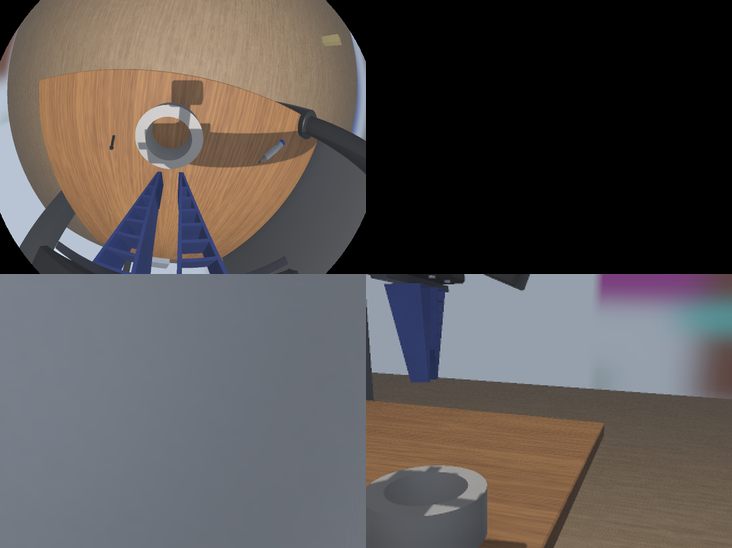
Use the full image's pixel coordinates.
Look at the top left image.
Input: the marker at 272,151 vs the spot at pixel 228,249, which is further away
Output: The spot at pixel 228,249
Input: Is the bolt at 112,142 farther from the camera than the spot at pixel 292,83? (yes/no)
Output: No
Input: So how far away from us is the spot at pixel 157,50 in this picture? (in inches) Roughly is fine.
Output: Around 28 inches
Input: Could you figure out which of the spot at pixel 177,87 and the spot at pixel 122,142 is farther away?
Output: The spot at pixel 122,142
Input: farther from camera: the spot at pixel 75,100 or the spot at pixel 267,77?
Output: The spot at pixel 267,77
